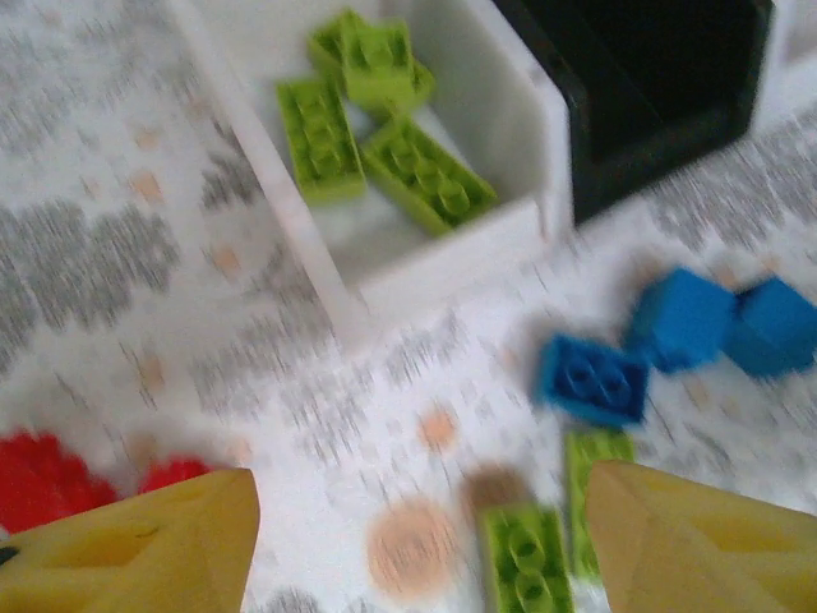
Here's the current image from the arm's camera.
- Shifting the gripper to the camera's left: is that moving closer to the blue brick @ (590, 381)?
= no
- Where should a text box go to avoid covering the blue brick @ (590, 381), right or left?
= left
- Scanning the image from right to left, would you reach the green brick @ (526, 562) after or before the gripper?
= before
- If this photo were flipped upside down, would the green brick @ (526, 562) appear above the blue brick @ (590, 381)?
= yes
